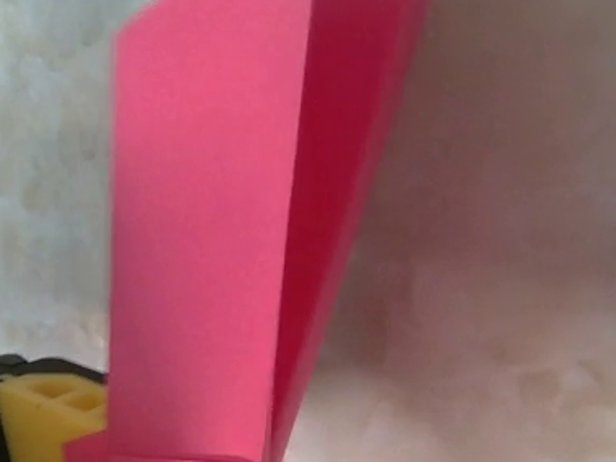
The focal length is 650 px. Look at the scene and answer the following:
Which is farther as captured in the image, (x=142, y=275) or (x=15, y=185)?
(x=15, y=185)

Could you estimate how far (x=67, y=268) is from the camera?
0.271 m

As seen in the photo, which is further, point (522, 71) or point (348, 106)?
point (348, 106)

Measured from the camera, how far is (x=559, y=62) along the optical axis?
12.1cm

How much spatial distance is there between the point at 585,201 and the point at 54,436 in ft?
0.376

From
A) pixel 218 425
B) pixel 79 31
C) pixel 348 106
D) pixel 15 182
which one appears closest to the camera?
pixel 218 425

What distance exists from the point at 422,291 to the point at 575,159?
43mm

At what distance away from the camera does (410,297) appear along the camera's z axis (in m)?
0.147

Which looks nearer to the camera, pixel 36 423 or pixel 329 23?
pixel 36 423

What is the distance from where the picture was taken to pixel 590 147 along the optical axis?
118mm

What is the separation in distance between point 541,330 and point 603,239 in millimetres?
21

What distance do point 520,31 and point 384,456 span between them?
0.099 m

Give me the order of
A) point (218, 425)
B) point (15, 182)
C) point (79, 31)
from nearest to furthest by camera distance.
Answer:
point (218, 425), point (79, 31), point (15, 182)

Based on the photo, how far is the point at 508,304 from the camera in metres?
0.131

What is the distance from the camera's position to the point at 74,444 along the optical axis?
12.6 cm

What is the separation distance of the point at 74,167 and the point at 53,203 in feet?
0.093

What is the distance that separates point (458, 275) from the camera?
139 mm

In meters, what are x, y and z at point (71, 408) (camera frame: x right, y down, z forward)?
(-0.052, 0.039, 0.136)

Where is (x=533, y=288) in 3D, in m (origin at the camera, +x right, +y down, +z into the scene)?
(0.043, 0.011, 0.127)

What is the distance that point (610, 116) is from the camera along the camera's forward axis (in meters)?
0.116

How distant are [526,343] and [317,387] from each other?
0.198 ft

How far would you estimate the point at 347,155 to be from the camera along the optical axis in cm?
15.3

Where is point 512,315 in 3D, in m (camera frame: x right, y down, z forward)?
(0.041, 0.017, 0.131)
